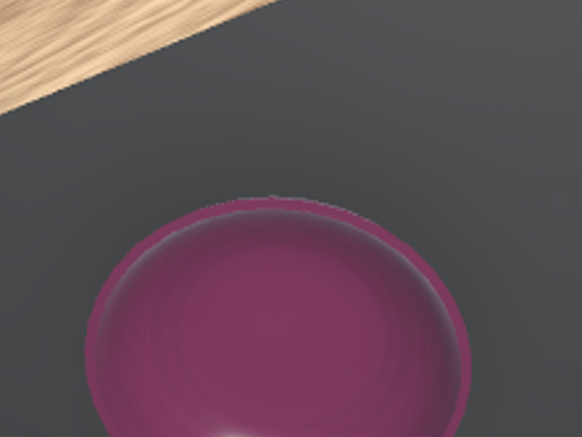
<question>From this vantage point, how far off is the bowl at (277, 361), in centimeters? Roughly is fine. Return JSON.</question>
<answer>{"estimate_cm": 24}</answer>
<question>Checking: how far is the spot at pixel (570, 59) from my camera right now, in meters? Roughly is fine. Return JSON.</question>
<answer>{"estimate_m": 0.20}</answer>
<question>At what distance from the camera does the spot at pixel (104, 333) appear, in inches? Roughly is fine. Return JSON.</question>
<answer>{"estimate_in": 8}</answer>
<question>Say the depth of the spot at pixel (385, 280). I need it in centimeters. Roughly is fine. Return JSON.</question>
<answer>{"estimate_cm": 22}</answer>
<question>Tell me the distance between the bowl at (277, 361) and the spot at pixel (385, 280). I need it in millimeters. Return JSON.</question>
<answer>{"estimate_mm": 49}</answer>
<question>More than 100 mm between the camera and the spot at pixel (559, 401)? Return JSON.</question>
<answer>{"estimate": true}</answer>
